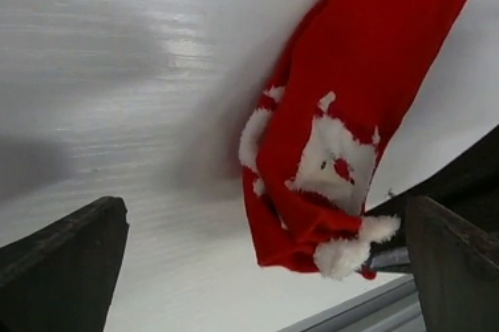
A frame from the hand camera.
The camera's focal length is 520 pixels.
The remaining forward travel before the fingers are even with the red sock is 2.8 inches.
Taken left-right from the claw, the red sock is located 1.3 inches right.
